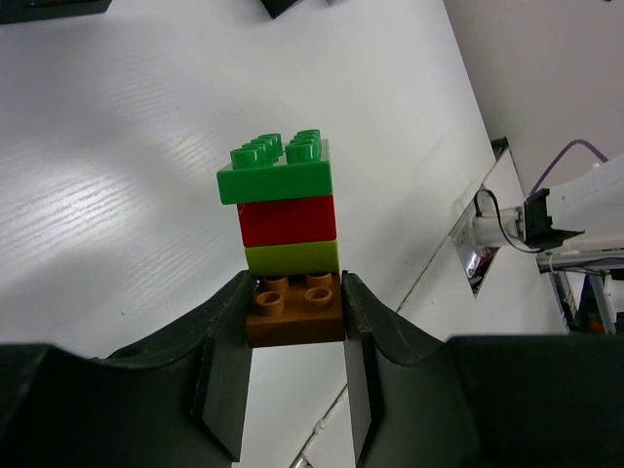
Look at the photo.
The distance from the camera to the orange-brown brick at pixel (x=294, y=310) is 12.3 centimeters.
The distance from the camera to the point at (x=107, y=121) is 27.7 centimeters.
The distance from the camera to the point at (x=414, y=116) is 60.5 centimeters.
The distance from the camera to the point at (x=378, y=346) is 7.5 centimeters.
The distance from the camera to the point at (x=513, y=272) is 81.5 centimeters.
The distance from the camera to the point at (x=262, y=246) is 12.8 centimeters.
